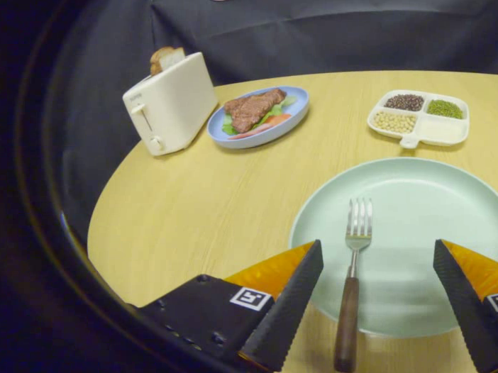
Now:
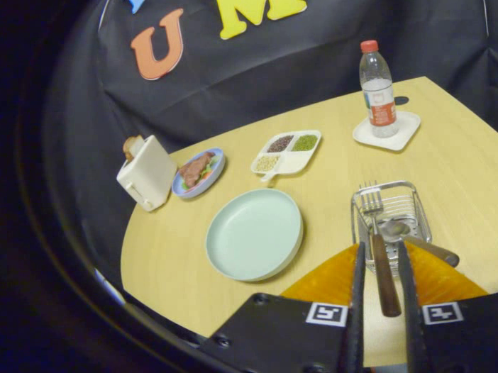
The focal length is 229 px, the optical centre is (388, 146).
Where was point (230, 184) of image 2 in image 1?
[318, 140]
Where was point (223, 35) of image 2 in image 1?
out of view
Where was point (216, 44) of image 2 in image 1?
out of view
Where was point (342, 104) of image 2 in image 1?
[463, 80]
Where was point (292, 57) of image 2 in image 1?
[406, 15]
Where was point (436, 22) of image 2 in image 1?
out of view
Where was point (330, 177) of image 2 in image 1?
out of view
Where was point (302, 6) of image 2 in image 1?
out of view
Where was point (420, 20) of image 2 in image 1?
out of view
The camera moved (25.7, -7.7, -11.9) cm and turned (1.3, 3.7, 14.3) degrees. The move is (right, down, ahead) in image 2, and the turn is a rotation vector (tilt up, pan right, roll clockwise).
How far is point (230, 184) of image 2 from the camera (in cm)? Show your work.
Match in image 1: (318, 140)
Lens distortion: too large to triangulate
Depth ≈ 44.9 cm
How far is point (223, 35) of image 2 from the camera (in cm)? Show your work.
Match in image 1: out of view, so can't triangulate
Depth ≈ 58.6 cm
